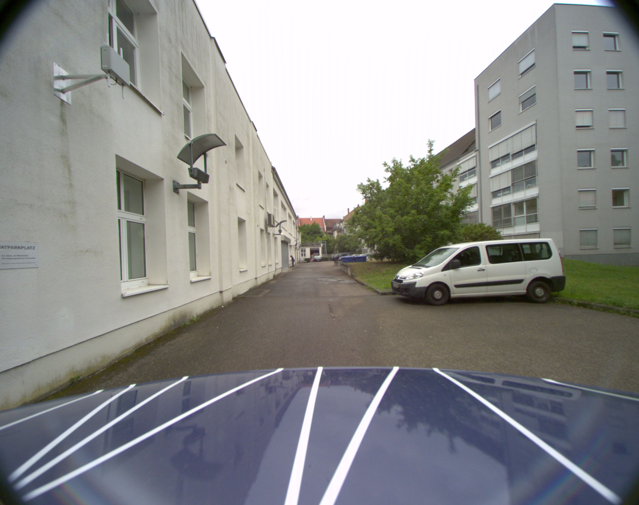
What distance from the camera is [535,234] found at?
1906cm

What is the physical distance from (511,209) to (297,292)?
73.7 feet

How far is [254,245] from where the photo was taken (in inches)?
464

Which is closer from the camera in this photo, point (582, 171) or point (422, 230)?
point (422, 230)

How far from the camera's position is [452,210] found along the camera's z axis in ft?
43.7

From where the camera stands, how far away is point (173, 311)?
4961mm

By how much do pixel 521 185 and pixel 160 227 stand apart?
91.6 feet

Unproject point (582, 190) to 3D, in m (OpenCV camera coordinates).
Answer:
(20.18, -4.98, 17.28)

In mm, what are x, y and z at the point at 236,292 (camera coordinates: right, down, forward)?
(-3344, 1464, 8875)

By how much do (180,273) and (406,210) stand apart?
558 inches

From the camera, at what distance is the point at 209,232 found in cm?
682

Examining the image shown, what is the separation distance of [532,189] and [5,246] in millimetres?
27909

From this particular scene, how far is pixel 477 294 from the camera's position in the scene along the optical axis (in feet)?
21.5

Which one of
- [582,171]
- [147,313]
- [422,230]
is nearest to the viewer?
[147,313]

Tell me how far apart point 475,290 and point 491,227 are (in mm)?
21734

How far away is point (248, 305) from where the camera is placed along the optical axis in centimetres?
806

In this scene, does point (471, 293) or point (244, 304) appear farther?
point (244, 304)

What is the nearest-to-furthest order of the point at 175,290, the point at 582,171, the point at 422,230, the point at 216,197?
the point at 175,290 < the point at 216,197 < the point at 422,230 < the point at 582,171

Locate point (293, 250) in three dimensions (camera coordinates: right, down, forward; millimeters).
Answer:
(-4254, -615, 34569)

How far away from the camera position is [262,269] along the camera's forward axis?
1338cm

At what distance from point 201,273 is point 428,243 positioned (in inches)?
537

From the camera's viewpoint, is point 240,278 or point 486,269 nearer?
point 486,269

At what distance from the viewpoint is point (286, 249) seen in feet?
86.5
